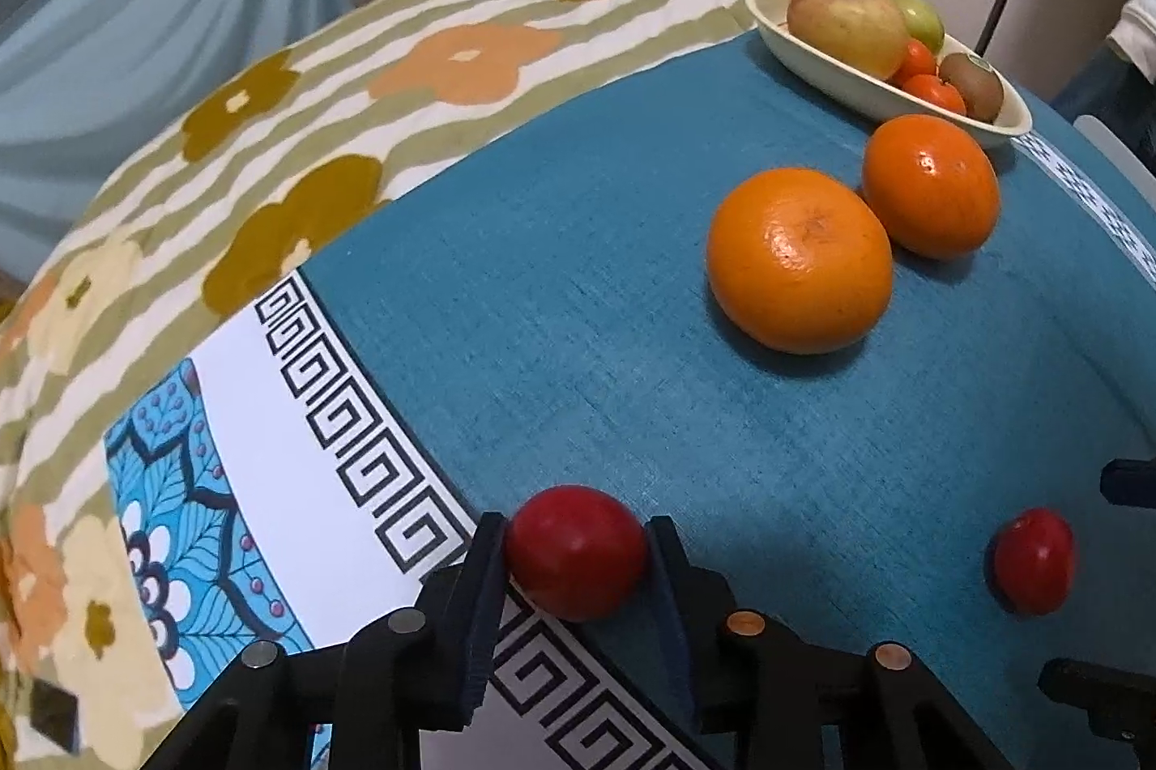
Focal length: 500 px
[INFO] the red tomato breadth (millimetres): 32
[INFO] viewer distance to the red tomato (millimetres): 102
